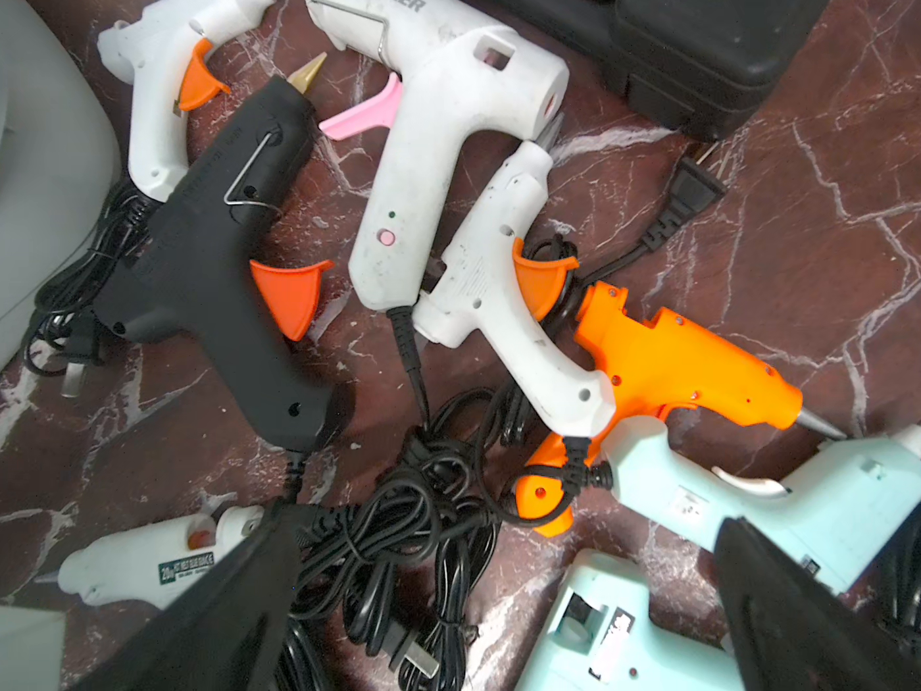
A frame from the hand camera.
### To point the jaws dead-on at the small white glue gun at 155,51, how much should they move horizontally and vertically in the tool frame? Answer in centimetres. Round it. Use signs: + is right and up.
-20, 9

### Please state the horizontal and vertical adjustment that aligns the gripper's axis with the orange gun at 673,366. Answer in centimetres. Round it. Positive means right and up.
8, -3

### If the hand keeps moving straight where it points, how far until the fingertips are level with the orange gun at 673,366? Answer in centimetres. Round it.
10

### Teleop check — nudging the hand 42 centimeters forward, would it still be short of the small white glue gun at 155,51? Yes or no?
No

